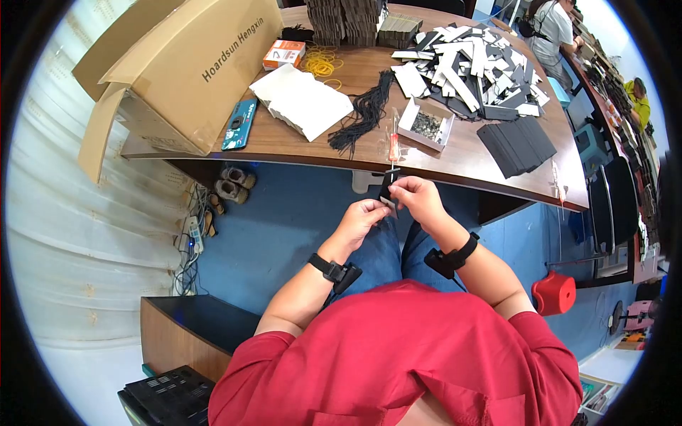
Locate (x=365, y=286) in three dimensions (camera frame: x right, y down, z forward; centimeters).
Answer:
(6.0, 19.5, 50.4)

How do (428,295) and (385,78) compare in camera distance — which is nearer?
(428,295)

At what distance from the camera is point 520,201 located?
0.951 meters

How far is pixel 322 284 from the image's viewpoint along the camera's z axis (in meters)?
0.386

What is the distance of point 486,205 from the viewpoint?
108.6cm

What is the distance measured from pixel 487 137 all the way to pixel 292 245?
1.038 metres

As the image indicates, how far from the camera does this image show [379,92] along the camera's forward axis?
1.524ft

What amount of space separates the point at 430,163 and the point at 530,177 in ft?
0.903

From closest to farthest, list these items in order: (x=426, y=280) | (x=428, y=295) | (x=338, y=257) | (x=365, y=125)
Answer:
(x=428, y=295), (x=338, y=257), (x=365, y=125), (x=426, y=280)

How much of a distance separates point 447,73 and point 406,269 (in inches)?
21.53

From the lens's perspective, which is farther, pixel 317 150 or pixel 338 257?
pixel 317 150

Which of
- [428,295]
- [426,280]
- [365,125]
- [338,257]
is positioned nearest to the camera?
[428,295]

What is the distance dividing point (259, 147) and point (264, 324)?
1.224ft

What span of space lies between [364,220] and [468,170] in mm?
244

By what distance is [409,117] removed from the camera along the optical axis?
428 mm

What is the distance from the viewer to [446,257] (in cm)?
36.1

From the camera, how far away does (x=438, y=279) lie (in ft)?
1.629

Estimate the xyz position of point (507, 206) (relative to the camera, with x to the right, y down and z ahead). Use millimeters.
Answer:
(985, 1, 1026)

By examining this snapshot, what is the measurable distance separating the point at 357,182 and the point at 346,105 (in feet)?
2.235

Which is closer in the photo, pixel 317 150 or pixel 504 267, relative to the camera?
pixel 504 267

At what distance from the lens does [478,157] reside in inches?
15.96

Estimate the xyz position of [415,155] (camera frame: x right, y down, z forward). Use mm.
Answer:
(150, -101, 415)

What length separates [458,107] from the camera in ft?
1.433
